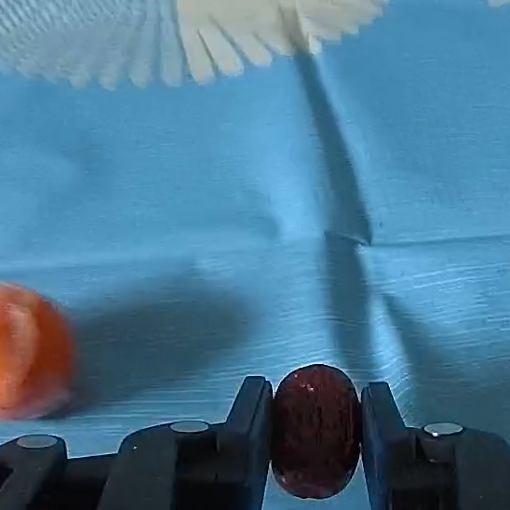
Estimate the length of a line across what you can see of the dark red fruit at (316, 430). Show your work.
True size ≈ 2.6 cm
Edges: (316, 365), (316, 499)
Size in pixels = 499 − 365 = 134 px
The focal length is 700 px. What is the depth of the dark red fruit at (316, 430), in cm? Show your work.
Distance = focal length × true size / size in pixels = 700 × 2.6 / 134 = 13.6 cm
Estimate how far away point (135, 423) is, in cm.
18.0
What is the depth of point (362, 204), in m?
0.250
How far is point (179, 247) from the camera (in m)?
0.230
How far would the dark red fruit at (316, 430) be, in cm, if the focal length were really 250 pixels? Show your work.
Distance = focal length × true size / size in pixels = 250 × 2.6 / 134 = 4.9 cm
